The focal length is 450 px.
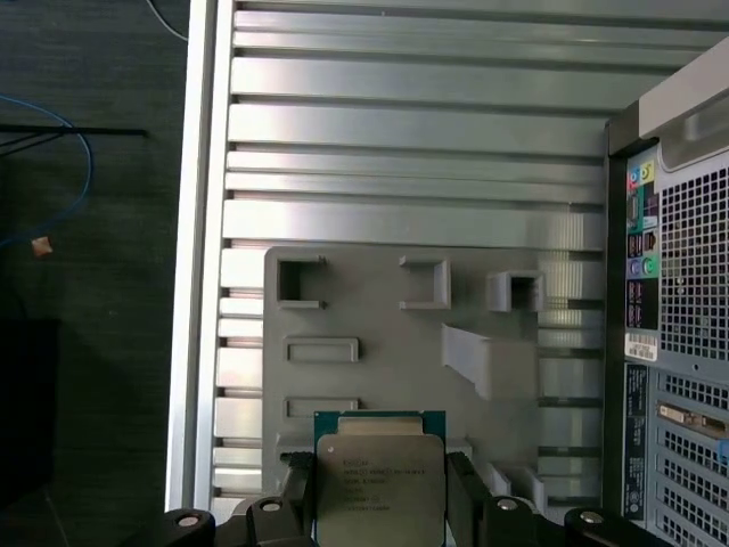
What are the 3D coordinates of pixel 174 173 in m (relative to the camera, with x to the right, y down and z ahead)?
(-0.514, -0.285, 1.210)

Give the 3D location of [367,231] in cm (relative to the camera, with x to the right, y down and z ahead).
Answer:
(0.2, -3.8, 36.5)

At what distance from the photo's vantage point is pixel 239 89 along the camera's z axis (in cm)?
36.9

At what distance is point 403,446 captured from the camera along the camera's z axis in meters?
0.144

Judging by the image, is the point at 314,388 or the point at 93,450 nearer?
the point at 314,388

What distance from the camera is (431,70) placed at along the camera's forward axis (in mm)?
371

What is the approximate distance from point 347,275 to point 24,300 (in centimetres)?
122.5

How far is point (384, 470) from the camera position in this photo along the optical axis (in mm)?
143

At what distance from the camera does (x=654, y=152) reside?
1.055 ft

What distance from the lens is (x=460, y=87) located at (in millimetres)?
370

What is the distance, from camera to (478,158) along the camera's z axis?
369 mm

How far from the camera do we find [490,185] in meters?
0.368

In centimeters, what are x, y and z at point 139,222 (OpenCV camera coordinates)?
(-60.8, -15.2, 120.6)

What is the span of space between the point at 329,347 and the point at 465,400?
4.55 inches

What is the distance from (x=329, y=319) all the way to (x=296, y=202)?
0.099 metres

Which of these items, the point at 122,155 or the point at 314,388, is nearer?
the point at 314,388

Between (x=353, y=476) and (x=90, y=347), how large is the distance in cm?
127.8

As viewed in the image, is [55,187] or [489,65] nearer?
[489,65]

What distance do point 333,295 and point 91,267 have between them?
1.102 meters

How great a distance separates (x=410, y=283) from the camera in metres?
0.358

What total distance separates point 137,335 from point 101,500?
1.451 ft
